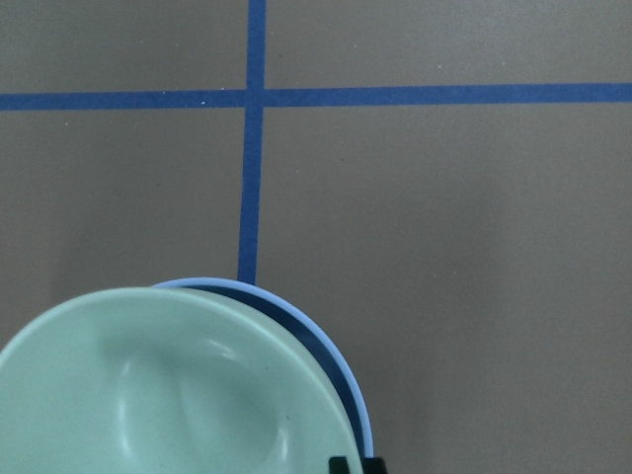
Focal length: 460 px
Q: I need to know which is nearer the camera, point (562, 357) or point (95, 30).
A: That's point (562, 357).
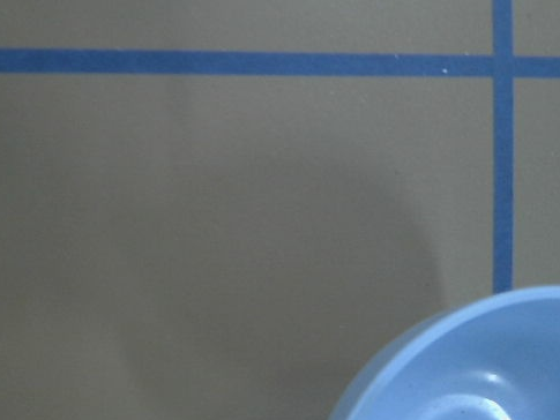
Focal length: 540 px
Q: I need to know which is nearer the camera, point (390, 283) or point (402, 398).
A: That's point (402, 398).
